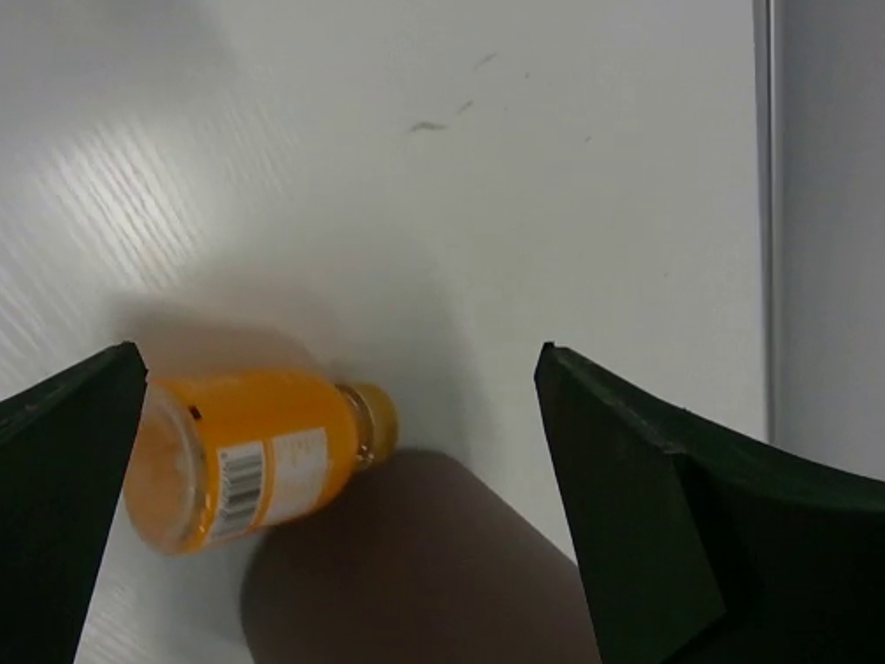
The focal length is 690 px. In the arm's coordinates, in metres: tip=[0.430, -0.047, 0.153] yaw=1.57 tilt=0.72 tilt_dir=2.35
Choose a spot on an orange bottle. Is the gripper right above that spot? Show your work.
Orange bottle: pixel (248, 466)
Spot straight below the gripper: (152, 206)
Offset right in the image ≈ 0.005 m
Offset up in the image ≈ -0.081 m
Image right, in the arm's axes = (cos(yaw), sin(yaw)) = (cos(1.57), sin(1.57)) = (0.001, 1.000)
Image up, in the arm's axes = (-sin(yaw), cos(yaw)) = (-1.000, 0.001)
Move = offset right × image right + offset up × image up = 0.005 × (0.001, 1.000) + (-0.081) × (-1.000, 0.001) = (0.081, 0.005) m
New position = tip + move = (0.430, -0.047) + (0.081, 0.005) = (0.511, -0.042) m
Length of the move = √(0.081² + 0.005²) = 0.081 m
Lined up (within 0.02 m)? 0.081 ≥ 0.02, so no
